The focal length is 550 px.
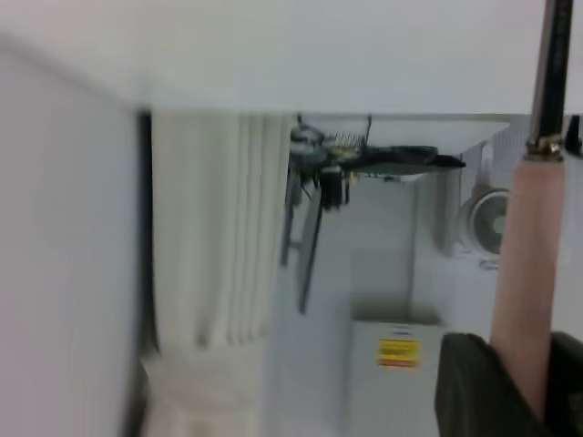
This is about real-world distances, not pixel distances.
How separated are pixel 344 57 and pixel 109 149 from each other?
0.338 meters

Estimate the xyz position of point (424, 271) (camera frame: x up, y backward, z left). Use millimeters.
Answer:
(-290, -3308, -824)

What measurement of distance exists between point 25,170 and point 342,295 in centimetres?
294.7

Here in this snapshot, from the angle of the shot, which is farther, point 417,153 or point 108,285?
point 417,153

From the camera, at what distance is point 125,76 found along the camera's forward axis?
0.574 meters

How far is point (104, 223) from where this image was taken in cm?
66.8

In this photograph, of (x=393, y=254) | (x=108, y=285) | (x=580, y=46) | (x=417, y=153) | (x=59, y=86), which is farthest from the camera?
(x=393, y=254)

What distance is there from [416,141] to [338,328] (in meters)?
2.055

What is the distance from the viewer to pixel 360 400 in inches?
127.55

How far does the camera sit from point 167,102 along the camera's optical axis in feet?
2.267

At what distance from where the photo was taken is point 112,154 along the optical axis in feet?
2.242

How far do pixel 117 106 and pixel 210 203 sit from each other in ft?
0.578

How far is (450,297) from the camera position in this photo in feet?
10.814

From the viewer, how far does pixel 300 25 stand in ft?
1.311

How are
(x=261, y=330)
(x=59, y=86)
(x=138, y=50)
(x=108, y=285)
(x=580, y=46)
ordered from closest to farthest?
(x=580, y=46), (x=138, y=50), (x=59, y=86), (x=108, y=285), (x=261, y=330)

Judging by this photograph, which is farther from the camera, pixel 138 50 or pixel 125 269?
pixel 125 269

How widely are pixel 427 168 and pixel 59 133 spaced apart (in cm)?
143.1

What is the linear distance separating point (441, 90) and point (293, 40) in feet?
0.669

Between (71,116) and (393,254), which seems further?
(393,254)

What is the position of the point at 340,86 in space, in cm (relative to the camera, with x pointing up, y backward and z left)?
(14.1, -56.9, -5.5)

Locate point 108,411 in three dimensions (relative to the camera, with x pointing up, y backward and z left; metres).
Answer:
(-0.249, -0.737, 0.234)

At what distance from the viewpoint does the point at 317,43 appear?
1.426 ft

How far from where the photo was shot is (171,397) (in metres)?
0.780
